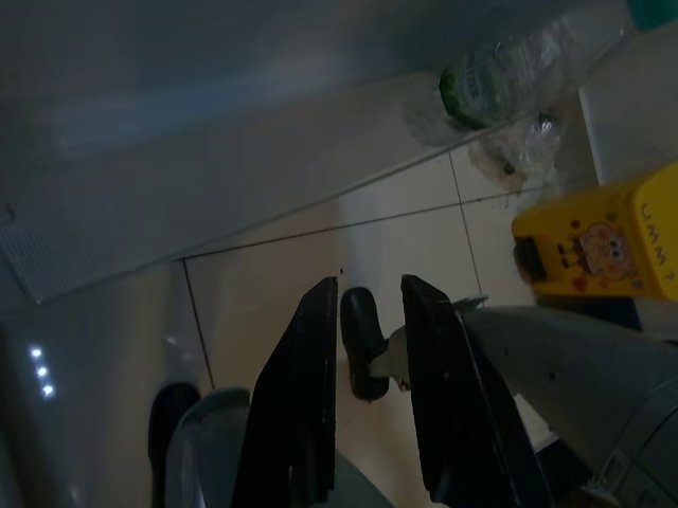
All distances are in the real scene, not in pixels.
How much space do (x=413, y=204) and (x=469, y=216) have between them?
0.508ft

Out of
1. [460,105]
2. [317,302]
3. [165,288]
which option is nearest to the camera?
[317,302]

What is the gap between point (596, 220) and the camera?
0.834 metres

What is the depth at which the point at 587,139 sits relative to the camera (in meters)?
1.006

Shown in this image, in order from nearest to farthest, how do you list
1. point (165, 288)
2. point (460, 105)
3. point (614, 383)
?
1. point (614, 383)
2. point (460, 105)
3. point (165, 288)

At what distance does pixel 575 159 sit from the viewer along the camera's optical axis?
1.034m

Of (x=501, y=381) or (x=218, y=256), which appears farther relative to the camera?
(x=218, y=256)

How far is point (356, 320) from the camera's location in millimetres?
739

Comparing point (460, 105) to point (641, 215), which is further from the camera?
point (641, 215)

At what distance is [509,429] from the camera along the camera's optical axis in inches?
2.69

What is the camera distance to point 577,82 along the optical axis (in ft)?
1.015

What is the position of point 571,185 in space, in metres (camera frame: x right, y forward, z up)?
(0.562, 1.059, 0.164)

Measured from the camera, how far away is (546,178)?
1066 millimetres

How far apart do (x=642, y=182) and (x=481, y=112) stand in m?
0.617

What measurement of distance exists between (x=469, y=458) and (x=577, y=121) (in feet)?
3.710

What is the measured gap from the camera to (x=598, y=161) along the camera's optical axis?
1.006m

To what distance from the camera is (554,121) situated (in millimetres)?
978

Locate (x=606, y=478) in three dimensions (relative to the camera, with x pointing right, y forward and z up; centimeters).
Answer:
(14.8, 24.2, -12.8)

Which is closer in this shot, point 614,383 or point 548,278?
point 614,383

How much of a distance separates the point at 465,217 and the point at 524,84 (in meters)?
0.622

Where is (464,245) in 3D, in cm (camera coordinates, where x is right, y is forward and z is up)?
(25.8, 91.8, 1.5)

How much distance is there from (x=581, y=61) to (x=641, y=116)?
0.789m
